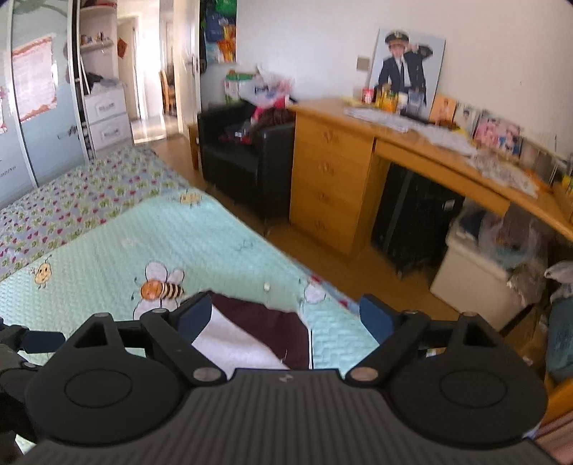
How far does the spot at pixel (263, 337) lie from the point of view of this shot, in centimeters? Roughly 40.8 centimeters from the viewpoint.
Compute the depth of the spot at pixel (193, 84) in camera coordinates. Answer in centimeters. Approximately 203.9 centimeters.
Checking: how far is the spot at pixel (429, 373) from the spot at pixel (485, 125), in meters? Close to 1.282 meters.
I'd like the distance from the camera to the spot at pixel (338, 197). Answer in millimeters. I'd say 1135 millimeters.
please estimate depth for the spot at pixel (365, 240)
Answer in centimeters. The depth is 131.7 centimeters.
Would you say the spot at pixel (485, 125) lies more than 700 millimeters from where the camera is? yes
